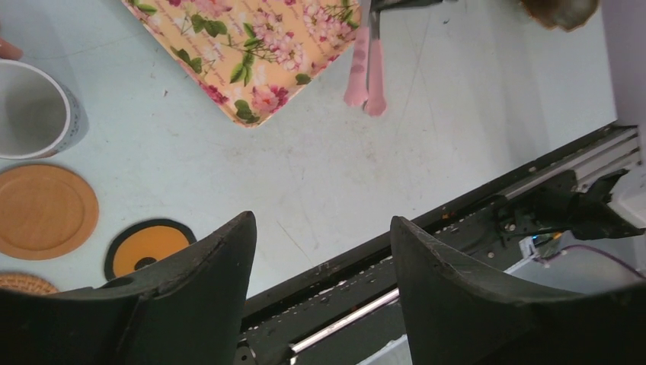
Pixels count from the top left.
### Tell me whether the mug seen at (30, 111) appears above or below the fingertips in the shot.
Above

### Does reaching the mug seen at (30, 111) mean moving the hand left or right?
Left

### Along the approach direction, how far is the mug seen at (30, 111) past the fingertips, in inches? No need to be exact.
6 inches

